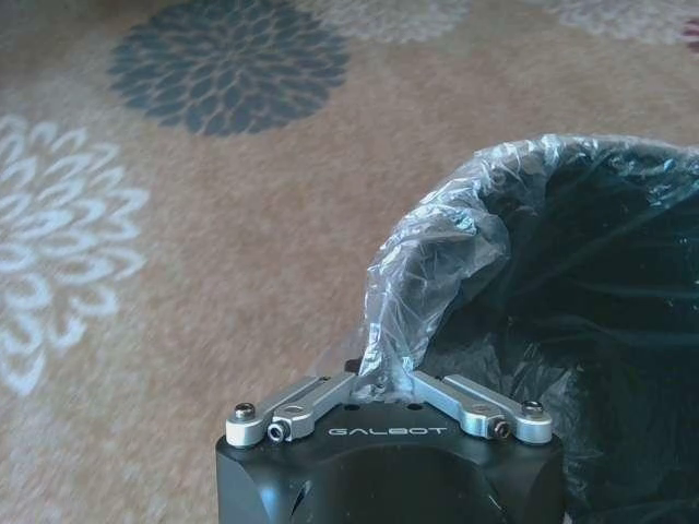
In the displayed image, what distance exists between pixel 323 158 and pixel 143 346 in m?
0.325

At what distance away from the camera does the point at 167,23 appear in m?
0.728

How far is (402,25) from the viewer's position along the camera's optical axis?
768 millimetres

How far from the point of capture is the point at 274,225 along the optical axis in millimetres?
525

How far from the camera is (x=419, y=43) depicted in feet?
2.438

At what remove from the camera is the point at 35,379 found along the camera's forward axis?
0.412 meters

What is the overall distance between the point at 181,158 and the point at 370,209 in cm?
26.1

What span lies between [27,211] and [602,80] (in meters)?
0.876

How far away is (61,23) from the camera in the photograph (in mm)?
709

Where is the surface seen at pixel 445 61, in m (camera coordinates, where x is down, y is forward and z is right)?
(-0.348, 0.720, 0.158)

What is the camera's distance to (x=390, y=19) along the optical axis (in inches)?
30.55

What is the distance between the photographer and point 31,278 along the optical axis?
46.7 centimetres

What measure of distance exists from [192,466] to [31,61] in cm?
66.2

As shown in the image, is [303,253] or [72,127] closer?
[303,253]

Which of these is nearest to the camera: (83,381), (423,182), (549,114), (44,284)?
(83,381)

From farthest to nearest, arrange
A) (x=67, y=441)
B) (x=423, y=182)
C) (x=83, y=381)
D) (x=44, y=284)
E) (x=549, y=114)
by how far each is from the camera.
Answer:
(x=549, y=114), (x=423, y=182), (x=44, y=284), (x=83, y=381), (x=67, y=441)

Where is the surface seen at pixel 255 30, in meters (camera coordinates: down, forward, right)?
(-0.409, 0.733, -0.165)

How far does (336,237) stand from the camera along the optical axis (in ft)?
1.711

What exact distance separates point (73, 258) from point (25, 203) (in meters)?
0.110

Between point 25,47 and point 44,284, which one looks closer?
point 44,284

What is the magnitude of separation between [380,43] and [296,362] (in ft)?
1.897

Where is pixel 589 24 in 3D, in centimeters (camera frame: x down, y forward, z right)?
(-46.3, 80.9, 45.2)
